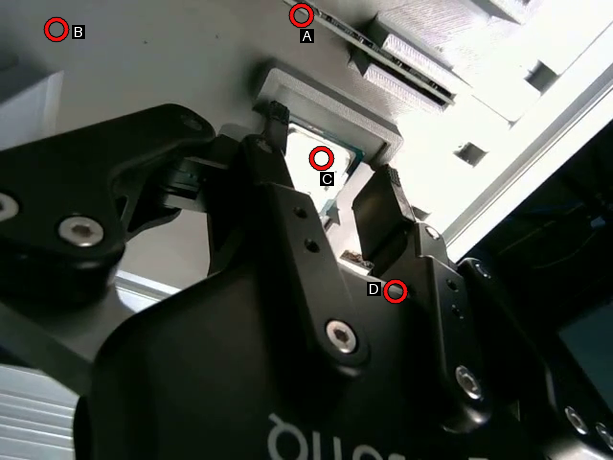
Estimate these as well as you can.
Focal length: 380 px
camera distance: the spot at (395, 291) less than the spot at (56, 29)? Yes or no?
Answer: Yes
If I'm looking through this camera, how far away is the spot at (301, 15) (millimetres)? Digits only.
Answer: 131
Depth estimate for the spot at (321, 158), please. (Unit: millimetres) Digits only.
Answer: 151
